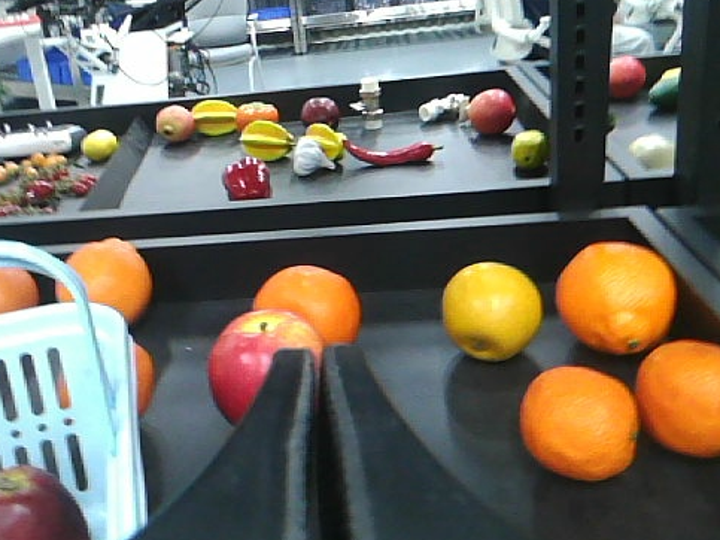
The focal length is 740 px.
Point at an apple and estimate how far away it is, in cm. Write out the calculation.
Location: (249, 340)
Edge pixels: (210, 387), (306, 322)
Size in the image = √((306 − 210)² + (387 − 322)²) = 116 px
Real size ≈ 9.0 cm
Distance from the camera = focal length × real size ÷ size in the image = 740 × 9.0 ÷ 116 = 57.4 cm
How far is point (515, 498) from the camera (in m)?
0.498
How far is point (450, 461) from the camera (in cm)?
54.0
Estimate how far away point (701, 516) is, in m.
0.468
